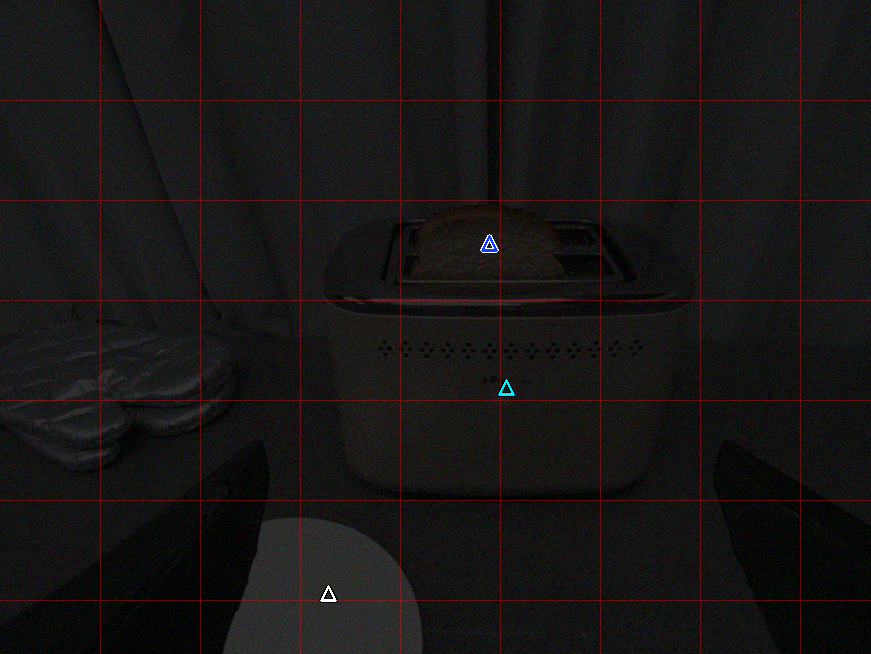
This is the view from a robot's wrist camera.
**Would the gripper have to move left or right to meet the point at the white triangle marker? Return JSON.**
{"result": "left"}

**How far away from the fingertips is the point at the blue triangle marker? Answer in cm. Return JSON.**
{"result_cm": 26}

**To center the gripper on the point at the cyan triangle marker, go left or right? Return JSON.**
{"result": "right"}

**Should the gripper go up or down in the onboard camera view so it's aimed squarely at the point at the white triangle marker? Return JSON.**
{"result": "down"}

